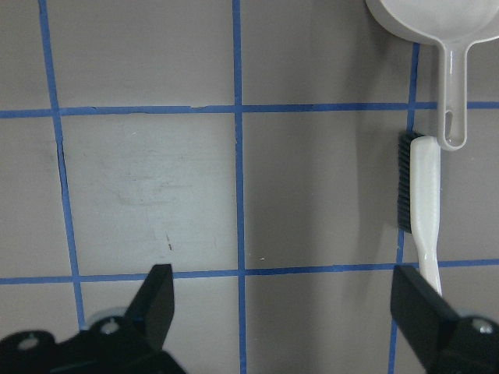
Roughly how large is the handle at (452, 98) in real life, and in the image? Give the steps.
Physical size ≈ 12.6 cm
Endpoints: (452, 150), (453, 45)
Size in pixels = √((453 - 452)² + (150 - 45)²) = 105 px
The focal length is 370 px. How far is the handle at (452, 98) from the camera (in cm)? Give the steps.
Distance = focal length · physical size / size in pixels = 370 · 12.6 / 105 = 44.4 cm
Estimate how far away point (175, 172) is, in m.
0.503
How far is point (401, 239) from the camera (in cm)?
54.4
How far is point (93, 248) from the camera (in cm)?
51.8
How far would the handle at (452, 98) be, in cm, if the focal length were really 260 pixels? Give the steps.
Distance = focal length · physical size / size in pixels = 260 · 12.6 / 105 = 31.2 cm
